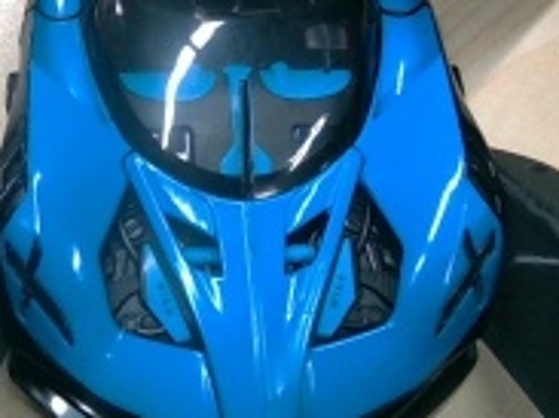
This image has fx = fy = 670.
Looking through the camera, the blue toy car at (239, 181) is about 81 mm away.
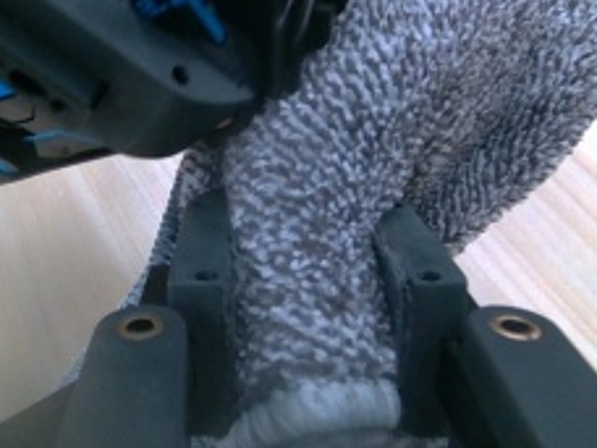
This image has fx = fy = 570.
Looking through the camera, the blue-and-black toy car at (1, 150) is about 129 mm away.
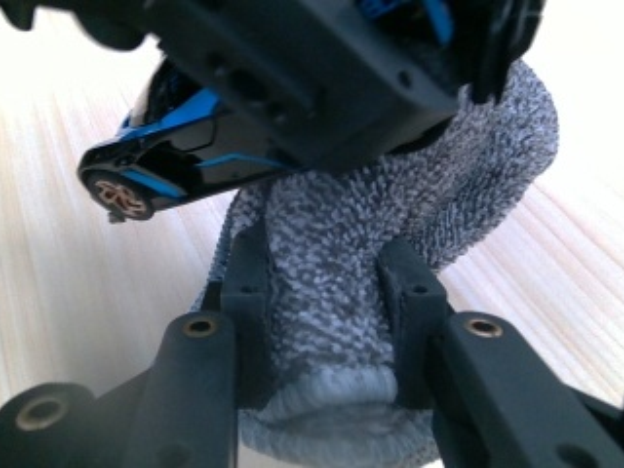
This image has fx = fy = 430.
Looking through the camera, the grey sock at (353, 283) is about 85 mm away.
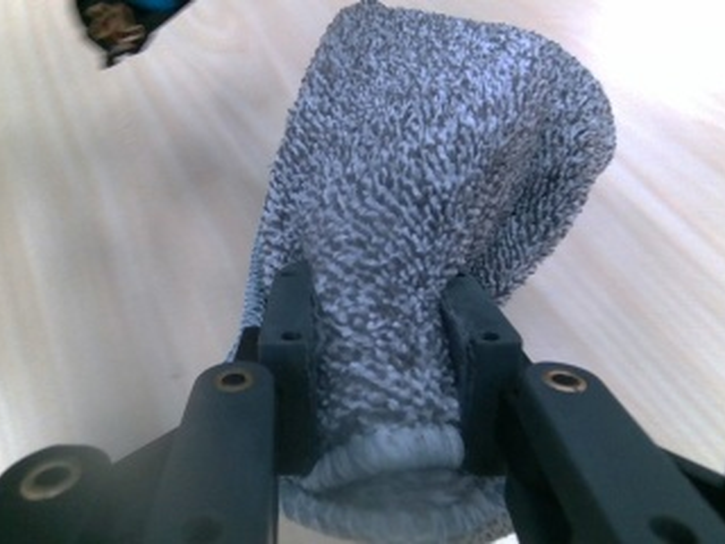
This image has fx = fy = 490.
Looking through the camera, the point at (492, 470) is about 81 mm away.
